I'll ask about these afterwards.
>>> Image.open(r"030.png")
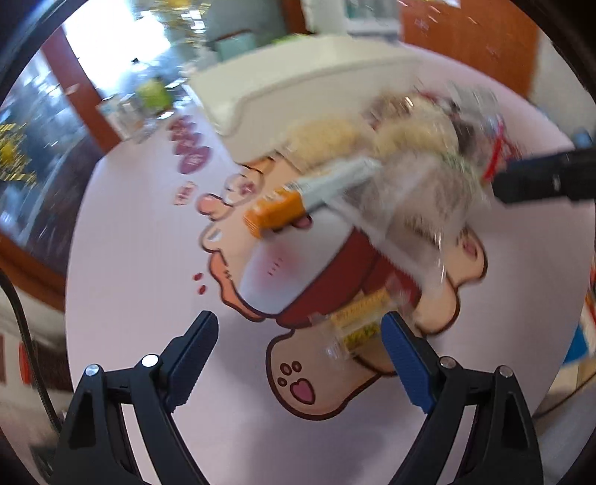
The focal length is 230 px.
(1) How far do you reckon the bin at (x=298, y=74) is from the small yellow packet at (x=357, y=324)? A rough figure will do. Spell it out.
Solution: Twenty-three centimetres
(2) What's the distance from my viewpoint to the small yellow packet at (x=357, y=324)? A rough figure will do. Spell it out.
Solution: Thirteen centimetres
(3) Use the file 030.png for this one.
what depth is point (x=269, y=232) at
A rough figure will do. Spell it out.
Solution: Twenty centimetres
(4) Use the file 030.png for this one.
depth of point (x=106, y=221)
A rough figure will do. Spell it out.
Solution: Twenty-eight centimetres
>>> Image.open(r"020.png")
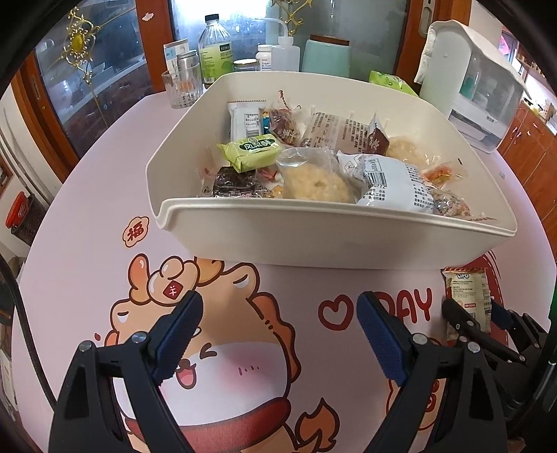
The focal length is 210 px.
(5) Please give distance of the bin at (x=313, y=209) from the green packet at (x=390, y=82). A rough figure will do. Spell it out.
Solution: Forty-three centimetres
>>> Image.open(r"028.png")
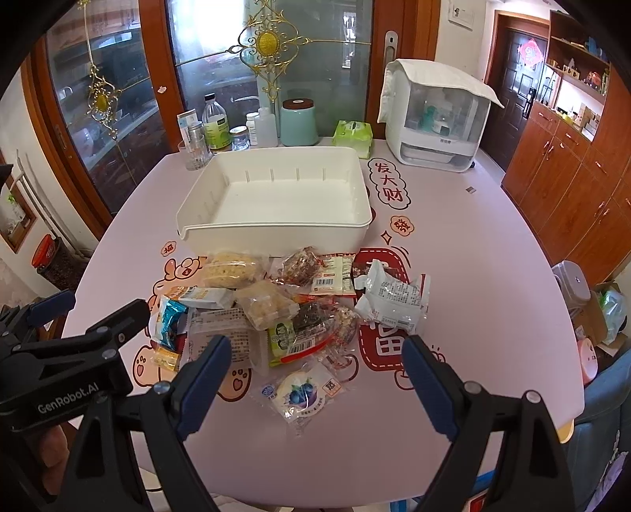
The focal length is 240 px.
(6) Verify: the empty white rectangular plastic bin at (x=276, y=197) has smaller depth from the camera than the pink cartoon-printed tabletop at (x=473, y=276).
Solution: No
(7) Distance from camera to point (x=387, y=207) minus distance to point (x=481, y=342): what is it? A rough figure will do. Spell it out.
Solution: Seventeen centimetres
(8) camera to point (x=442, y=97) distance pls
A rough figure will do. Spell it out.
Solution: Forty-two centimetres
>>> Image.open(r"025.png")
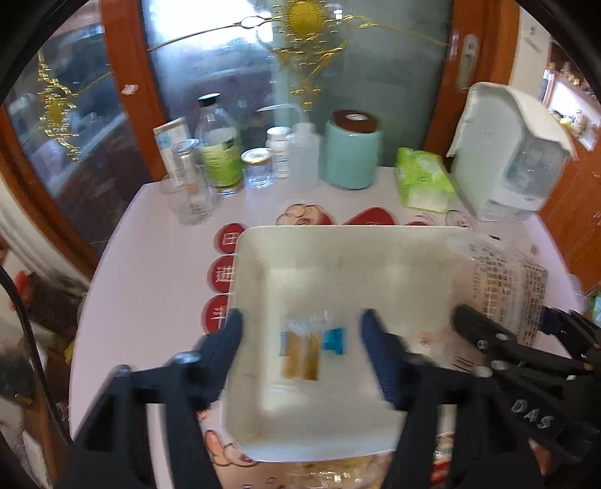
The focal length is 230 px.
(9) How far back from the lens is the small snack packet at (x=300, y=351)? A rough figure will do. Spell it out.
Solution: Twenty-seven centimetres
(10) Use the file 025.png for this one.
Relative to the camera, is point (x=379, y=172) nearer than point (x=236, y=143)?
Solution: No
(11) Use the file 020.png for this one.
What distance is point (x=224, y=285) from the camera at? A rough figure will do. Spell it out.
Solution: Seventeen centimetres
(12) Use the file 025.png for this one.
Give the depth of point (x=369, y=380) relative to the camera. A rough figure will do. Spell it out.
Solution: Twenty-four centimetres
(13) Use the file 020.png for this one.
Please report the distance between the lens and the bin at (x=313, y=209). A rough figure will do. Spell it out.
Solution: Ten centimetres
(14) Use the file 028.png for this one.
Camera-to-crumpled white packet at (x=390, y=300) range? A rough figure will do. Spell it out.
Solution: Twenty-nine centimetres
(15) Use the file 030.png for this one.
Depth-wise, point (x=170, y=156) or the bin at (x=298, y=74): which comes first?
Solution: The bin at (x=298, y=74)
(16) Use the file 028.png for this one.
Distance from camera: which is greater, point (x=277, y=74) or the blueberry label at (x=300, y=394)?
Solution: Point (x=277, y=74)
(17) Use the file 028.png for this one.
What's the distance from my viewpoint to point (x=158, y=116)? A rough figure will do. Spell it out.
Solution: One hundred thirty-six centimetres
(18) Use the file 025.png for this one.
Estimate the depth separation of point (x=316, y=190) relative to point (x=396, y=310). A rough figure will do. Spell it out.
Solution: Fourteen centimetres
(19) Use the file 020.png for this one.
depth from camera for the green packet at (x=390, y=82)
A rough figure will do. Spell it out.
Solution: Thirty-one centimetres
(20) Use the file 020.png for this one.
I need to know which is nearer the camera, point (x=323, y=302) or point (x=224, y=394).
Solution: Point (x=224, y=394)
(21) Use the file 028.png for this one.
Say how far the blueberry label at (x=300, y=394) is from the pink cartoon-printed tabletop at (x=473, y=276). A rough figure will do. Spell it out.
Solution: Thirty-six centimetres
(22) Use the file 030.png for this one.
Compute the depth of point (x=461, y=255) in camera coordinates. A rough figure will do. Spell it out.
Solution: Fifteen centimetres
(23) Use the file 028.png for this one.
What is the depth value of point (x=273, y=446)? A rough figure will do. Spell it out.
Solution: Twenty-four centimetres
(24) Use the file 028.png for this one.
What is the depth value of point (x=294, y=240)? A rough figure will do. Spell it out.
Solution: Thirty-six centimetres
